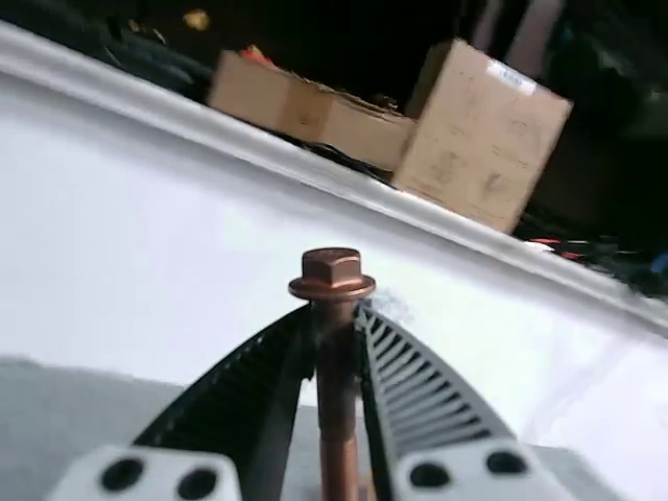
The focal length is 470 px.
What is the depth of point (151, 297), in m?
0.442
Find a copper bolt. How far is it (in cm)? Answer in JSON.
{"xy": [332, 282], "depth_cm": 12.6}
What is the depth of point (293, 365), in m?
0.111
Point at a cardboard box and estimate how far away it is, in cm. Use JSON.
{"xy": [491, 124], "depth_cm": 55.4}
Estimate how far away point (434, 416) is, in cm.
9.0
